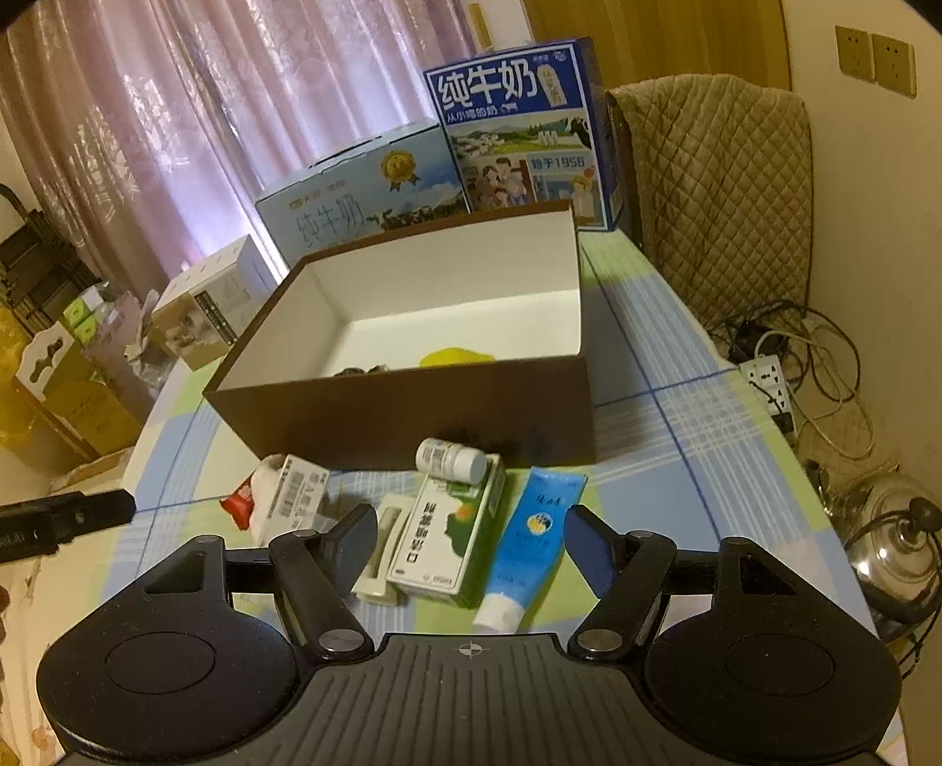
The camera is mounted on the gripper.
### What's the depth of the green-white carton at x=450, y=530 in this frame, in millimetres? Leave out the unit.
298

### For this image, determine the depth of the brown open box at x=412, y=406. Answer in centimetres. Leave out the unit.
31.4

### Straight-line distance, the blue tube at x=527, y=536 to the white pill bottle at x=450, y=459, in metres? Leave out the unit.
0.077

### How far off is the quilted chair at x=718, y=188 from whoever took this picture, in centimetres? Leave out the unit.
58.9

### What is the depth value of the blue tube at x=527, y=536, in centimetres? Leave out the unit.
29.9

